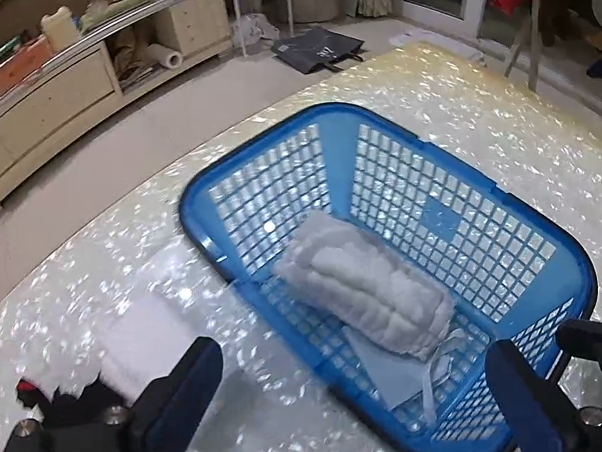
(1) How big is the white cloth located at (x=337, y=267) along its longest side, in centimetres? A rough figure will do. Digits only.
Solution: 16
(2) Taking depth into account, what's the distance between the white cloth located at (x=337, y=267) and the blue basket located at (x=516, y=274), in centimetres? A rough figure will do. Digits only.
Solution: 14
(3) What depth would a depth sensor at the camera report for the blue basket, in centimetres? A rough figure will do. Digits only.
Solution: 26
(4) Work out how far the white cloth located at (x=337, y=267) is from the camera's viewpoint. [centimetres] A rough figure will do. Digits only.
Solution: 29
